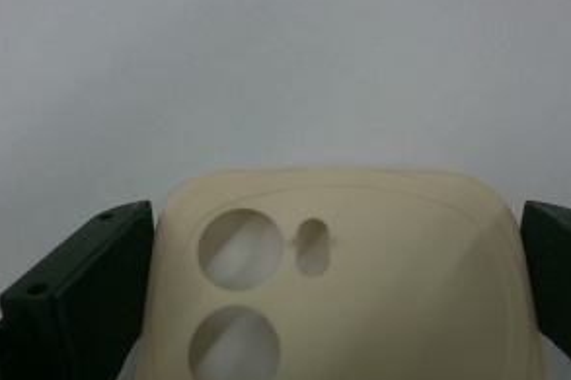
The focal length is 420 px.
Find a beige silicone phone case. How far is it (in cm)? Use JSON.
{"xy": [338, 308], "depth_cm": 8.1}
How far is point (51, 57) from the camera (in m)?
0.13
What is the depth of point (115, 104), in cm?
12.2
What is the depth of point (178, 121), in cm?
12.0
